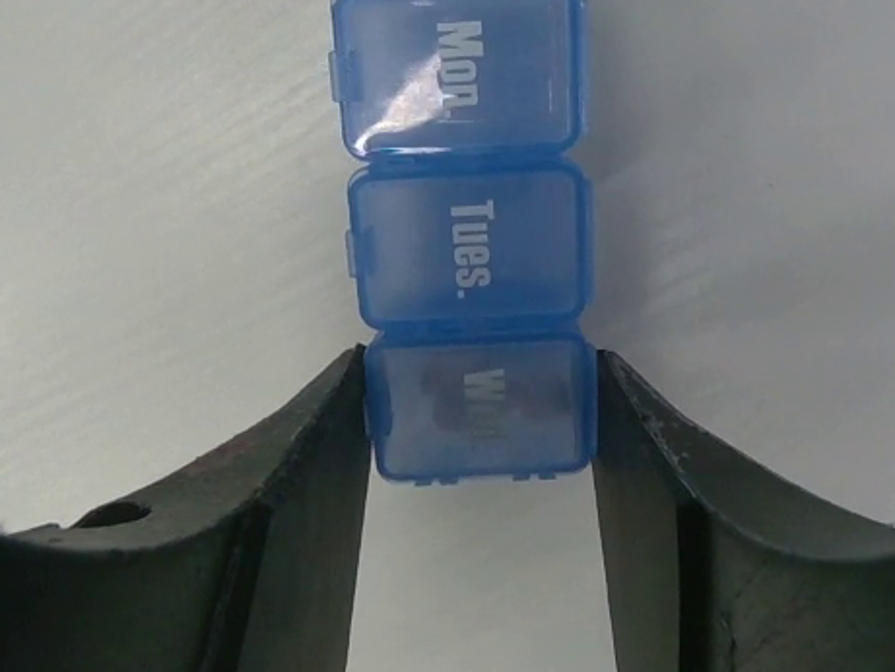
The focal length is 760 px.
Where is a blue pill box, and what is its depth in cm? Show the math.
Position in the image: (451, 63)
Opposite edges: (330, 67), (583, 62)
Size in pixels = √((583 - 330)² + (67 - 62)²) = 253 px
Real size ≈ 4.0 cm
Depth = focal length × real size / size in pixels = 760 × 4.0 / 253 = 12.0 cm
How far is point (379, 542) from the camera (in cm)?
17.3
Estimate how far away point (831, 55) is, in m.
0.14
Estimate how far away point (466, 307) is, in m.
0.13
